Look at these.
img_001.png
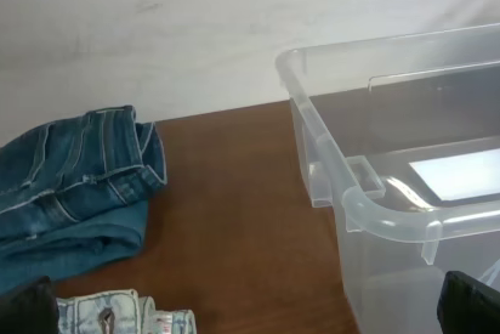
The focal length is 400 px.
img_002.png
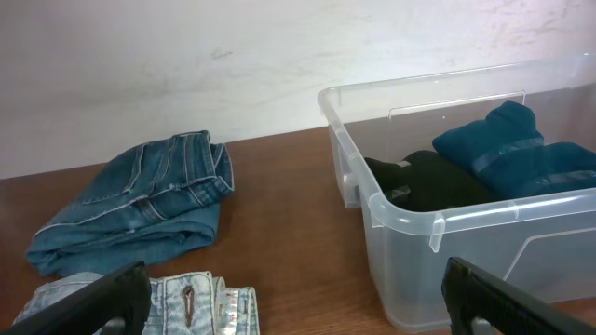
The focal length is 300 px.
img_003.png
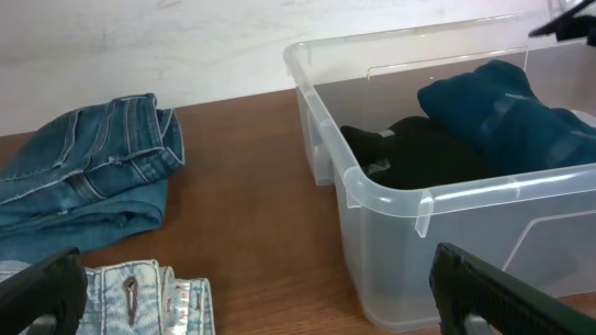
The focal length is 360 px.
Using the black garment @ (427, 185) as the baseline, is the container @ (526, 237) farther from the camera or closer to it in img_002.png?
closer
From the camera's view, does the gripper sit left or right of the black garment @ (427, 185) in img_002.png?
left
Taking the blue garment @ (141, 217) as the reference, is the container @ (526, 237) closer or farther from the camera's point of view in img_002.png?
closer
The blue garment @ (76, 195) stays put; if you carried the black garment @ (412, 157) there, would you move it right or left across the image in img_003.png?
left
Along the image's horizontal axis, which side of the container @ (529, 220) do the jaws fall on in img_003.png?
left
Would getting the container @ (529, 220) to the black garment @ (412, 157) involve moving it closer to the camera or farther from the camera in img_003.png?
farther
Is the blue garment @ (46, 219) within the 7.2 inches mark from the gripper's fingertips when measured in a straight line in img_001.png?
Nope
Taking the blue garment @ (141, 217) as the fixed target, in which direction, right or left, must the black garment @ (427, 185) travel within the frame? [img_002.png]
left
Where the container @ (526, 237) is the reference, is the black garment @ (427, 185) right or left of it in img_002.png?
left
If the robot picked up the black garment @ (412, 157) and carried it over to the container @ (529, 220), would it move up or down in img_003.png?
down
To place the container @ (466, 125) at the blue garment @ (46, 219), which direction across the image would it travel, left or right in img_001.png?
left
